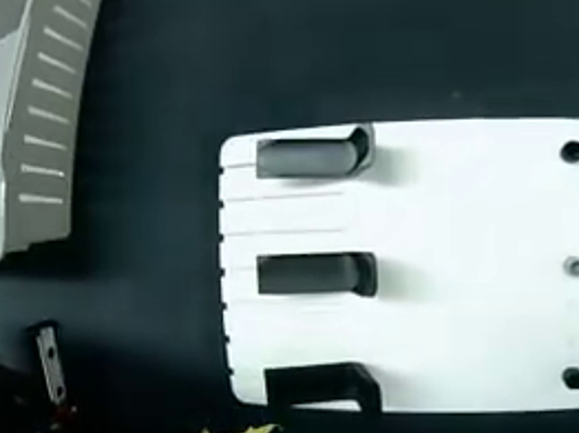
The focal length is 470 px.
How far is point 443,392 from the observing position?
0.228 m

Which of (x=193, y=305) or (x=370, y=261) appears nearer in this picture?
(x=370, y=261)

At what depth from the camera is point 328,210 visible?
0.256 meters

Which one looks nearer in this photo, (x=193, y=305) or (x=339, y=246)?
(x=339, y=246)

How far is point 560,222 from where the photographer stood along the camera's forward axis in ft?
0.680

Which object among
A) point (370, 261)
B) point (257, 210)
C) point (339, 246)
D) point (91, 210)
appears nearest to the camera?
point (370, 261)

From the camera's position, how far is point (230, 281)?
11.00 inches

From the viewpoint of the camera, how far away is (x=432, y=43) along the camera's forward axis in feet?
0.810

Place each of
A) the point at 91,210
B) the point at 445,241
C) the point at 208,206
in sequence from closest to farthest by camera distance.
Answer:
the point at 445,241, the point at 208,206, the point at 91,210

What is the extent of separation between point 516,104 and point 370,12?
105mm

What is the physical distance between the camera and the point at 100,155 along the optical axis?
342 millimetres

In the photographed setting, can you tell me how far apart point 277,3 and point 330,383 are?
235mm

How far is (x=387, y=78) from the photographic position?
0.839 ft

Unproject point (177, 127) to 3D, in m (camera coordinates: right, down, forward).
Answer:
(-0.079, -0.060, 0.312)

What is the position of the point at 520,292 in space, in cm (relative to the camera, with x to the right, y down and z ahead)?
(11.6, 3.9, 21.4)

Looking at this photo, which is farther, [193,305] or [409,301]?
[193,305]

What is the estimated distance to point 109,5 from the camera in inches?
14.07

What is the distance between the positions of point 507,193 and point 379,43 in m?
0.117

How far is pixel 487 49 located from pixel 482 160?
0.068 m

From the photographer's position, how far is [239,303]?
10.90 inches

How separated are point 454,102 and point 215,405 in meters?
0.239

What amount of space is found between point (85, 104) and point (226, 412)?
0.259 metres

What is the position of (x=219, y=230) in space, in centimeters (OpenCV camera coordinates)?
(-4.4, 0.8, 29.3)
